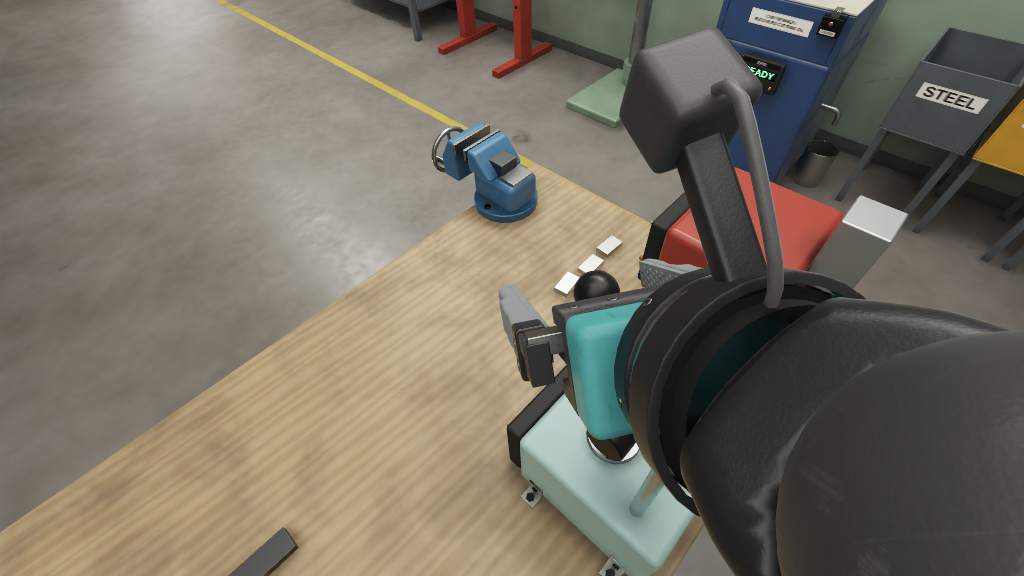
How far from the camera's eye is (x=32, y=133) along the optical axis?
311.2 cm

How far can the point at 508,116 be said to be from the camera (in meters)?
3.04

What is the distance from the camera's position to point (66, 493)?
0.80 meters

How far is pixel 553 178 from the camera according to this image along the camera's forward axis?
1.31m

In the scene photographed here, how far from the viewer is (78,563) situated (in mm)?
733

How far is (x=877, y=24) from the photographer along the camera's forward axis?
2255 millimetres

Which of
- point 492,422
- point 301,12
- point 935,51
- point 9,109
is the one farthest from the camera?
point 301,12

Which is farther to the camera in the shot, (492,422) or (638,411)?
(492,422)

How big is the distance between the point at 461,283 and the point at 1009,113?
2265 mm

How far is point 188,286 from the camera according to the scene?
2.19 metres

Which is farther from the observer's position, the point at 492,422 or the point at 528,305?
the point at 492,422

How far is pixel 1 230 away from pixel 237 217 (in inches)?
50.05

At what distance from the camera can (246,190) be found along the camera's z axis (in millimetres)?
2642

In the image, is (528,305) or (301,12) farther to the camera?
(301,12)

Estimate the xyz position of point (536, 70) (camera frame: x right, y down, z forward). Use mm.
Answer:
(181, -1607, 3427)

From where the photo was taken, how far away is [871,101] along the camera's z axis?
2450 mm

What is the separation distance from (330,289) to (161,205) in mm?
1279

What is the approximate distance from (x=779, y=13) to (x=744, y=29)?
0.15 metres

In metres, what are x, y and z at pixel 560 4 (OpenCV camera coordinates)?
(0.356, -2.082, 3.407)

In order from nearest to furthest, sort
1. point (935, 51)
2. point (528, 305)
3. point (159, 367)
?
point (528, 305) < point (159, 367) < point (935, 51)

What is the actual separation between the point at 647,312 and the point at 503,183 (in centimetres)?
104.2

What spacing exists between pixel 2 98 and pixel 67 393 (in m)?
3.14

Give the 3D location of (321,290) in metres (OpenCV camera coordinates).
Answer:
(-0.883, 0.012, 2.149)
